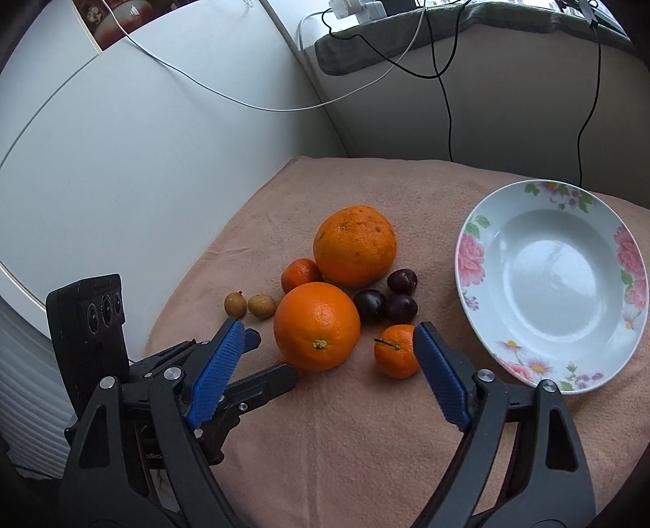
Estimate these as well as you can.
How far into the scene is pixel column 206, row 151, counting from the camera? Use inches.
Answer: 13.2 in.
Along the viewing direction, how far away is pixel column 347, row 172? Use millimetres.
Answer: 347 mm.
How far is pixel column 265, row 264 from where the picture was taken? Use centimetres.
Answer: 30.3 cm.
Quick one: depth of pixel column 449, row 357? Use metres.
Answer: 0.078 m.
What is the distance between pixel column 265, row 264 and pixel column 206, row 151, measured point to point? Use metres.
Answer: 0.210 m.
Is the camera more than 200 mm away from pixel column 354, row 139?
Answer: Yep.
